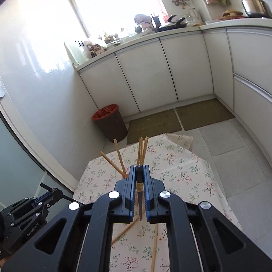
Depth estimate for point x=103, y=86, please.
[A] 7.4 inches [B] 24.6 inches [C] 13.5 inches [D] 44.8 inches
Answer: [D]
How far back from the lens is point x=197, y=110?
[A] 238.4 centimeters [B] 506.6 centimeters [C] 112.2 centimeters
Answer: [C]
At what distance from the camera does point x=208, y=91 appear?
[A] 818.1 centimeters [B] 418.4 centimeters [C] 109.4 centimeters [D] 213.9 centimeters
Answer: [C]
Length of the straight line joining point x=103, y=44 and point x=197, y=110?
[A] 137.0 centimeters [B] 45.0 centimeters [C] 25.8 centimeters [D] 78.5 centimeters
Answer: [A]
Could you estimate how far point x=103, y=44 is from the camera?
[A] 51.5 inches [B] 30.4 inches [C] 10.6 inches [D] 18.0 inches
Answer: [A]
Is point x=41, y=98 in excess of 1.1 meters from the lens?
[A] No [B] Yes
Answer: [A]
